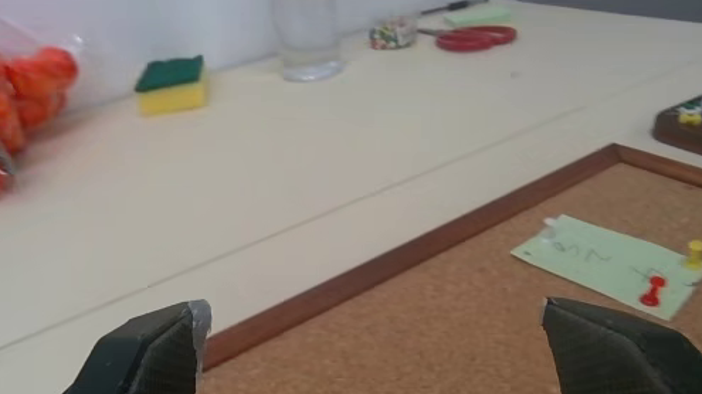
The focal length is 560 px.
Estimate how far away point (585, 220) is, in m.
0.299
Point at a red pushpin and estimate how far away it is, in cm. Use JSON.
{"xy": [651, 299], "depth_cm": 23.7}
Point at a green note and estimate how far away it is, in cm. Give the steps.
Position in the image: (614, 264)
Endpoints: (534, 237), (691, 293)
Apparent size = √((691 − 534)² + (293 − 237)²) = 167 px
True size ≈ 7.5 cm
Depth = focal length × true size ÷ apparent size = 560 × 7.5 ÷ 167 = 25.1 cm
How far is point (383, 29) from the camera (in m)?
0.685
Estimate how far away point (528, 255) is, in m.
0.276
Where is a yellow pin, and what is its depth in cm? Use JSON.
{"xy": [695, 247], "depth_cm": 25.1}
